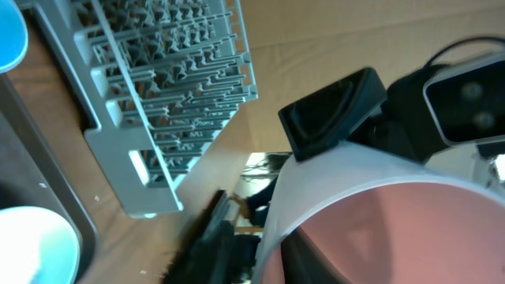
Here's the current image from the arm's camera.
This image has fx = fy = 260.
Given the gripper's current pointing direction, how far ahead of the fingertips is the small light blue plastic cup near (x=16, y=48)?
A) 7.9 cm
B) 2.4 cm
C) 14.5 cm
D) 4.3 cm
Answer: C
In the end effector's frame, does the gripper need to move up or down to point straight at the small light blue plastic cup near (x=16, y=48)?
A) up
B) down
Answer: A
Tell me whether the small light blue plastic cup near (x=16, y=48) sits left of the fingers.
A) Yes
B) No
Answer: A
